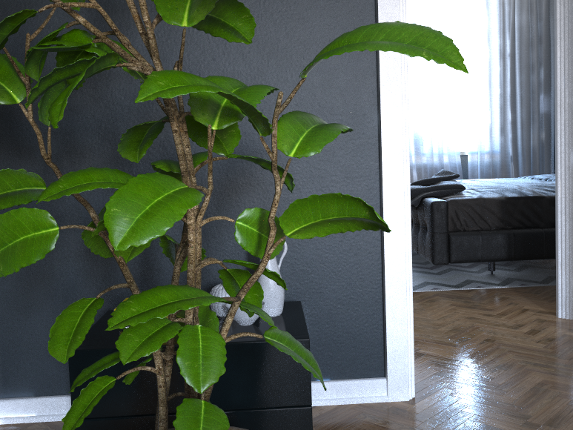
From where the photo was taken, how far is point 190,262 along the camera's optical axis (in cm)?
119

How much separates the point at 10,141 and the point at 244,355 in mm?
1128

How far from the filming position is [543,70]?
267 inches

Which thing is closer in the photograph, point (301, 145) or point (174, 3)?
point (174, 3)

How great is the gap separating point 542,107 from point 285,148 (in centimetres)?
632

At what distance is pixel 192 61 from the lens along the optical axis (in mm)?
2244

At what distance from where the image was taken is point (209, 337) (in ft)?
3.77

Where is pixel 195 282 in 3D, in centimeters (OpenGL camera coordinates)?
(-16, -12, -120)

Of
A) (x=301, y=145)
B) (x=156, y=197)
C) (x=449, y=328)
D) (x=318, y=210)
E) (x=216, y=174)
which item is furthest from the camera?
(x=449, y=328)

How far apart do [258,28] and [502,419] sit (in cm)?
154

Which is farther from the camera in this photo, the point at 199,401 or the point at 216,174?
the point at 216,174

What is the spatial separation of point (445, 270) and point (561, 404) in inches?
98.4

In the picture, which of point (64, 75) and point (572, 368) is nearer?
point (64, 75)

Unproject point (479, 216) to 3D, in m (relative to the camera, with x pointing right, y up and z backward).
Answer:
(1.24, -0.01, -4.19)

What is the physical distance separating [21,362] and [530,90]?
19.5 ft

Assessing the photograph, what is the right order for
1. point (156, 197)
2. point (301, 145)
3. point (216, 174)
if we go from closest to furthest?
point (156, 197) < point (301, 145) < point (216, 174)

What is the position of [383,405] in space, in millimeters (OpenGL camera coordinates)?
(341, -669, -2311)

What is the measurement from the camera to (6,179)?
1.38 m

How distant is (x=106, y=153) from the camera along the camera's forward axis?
2.26 meters

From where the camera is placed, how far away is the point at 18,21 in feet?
3.75

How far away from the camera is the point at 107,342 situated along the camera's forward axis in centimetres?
186

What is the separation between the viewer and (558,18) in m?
3.20

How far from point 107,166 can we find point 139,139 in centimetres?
93
